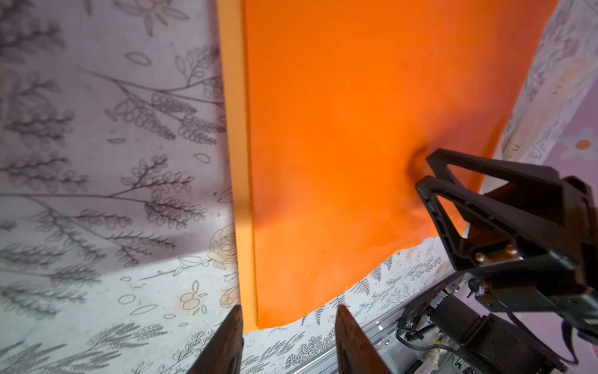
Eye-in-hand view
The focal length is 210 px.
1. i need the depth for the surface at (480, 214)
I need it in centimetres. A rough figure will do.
The surface at (480, 214) sits about 14 cm away.
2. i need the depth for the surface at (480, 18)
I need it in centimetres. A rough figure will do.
The surface at (480, 18) sits about 14 cm away.
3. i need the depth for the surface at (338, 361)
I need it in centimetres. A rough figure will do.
The surface at (338, 361) sits about 9 cm away.
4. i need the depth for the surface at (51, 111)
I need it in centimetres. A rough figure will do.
The surface at (51, 111) sits about 6 cm away.
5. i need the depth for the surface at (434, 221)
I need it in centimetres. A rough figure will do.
The surface at (434, 221) sits about 17 cm away.
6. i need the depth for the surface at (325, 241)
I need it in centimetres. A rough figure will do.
The surface at (325, 241) sits about 15 cm away.
